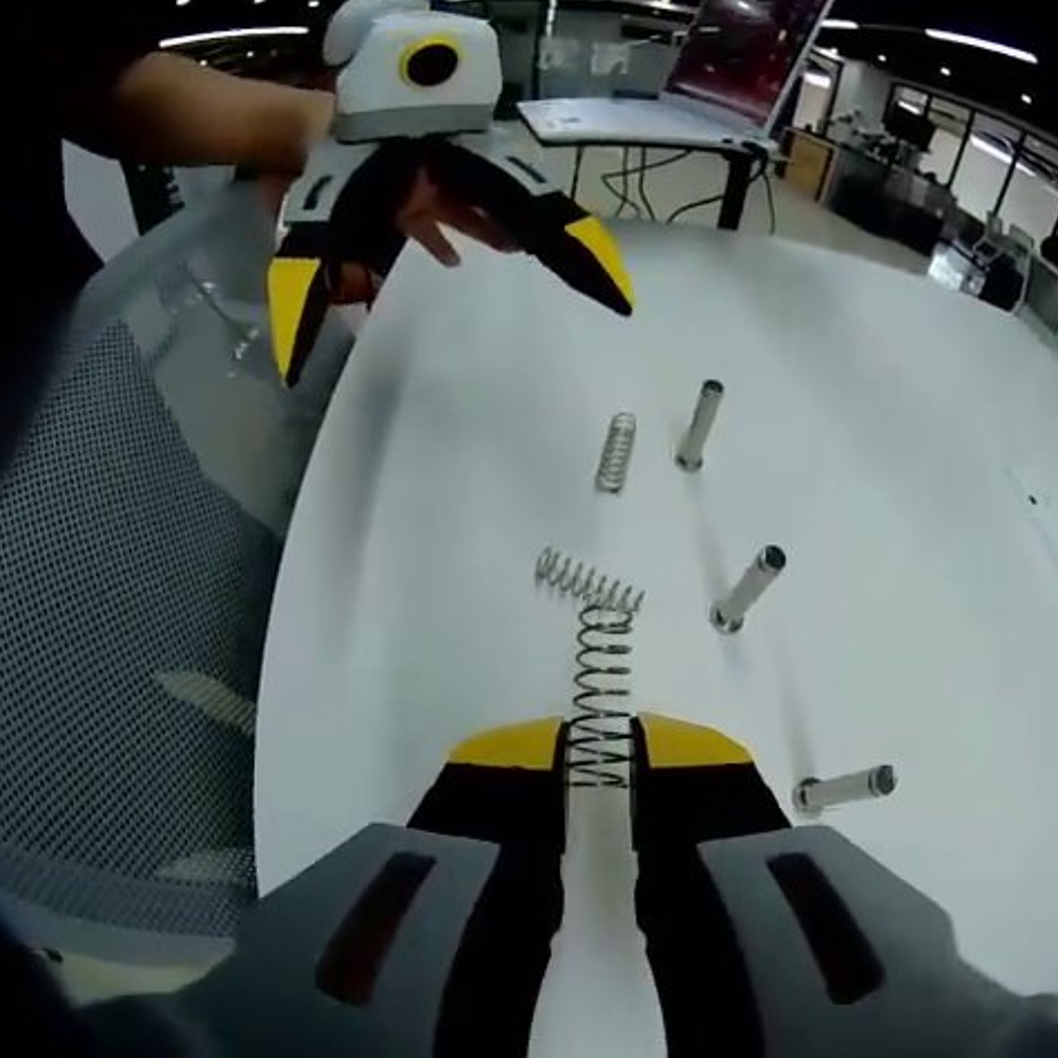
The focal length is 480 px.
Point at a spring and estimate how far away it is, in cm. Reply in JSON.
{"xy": [568, 576], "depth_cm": 22.4}
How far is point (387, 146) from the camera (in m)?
0.153
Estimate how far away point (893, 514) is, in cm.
26.7
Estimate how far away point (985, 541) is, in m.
0.260
